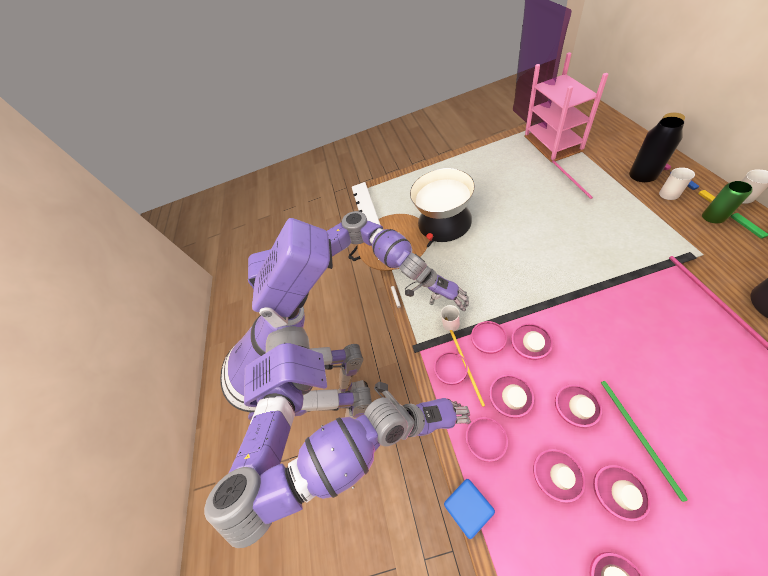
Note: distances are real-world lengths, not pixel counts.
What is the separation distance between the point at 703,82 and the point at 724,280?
0.90m

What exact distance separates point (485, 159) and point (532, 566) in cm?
158.1

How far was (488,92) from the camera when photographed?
3.26 metres

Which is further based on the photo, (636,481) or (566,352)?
(566,352)

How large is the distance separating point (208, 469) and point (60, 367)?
0.92 m

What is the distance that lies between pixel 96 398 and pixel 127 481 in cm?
41.2

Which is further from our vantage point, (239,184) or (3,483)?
(239,184)

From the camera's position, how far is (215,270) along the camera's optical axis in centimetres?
270.6

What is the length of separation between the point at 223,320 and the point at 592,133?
261.0 cm

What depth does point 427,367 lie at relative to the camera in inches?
42.04

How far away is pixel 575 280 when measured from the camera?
111.8 cm

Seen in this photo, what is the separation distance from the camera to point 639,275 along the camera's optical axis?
3.509 feet

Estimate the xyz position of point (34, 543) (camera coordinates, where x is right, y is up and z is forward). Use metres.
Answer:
(-1.213, -0.887, 1.074)

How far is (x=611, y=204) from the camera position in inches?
49.63

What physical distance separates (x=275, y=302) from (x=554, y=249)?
1.05m

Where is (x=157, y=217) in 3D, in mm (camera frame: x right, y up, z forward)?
(-2493, 776, 3408)

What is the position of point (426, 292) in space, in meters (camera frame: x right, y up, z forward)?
(0.169, -0.018, 1.234)

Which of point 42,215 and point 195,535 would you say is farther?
point 195,535

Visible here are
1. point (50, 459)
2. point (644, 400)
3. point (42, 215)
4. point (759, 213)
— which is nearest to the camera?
point (644, 400)

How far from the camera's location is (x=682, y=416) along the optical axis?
836 mm

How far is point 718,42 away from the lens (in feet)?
3.93

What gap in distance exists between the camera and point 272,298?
747 millimetres

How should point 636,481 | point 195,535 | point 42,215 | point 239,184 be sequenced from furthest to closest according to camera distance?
point 239,184, point 195,535, point 42,215, point 636,481
